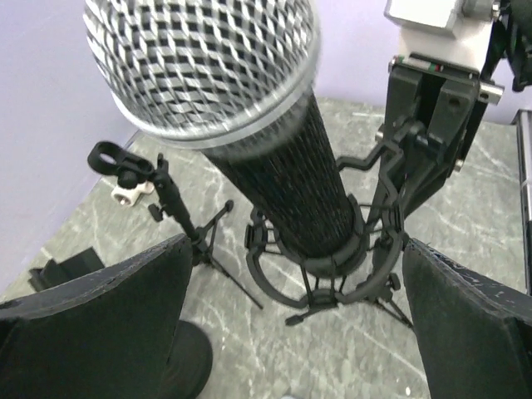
Give the straight-line distance between the round-based stand at (189, 367) and the tool tip.

roughly 35.5 centimetres

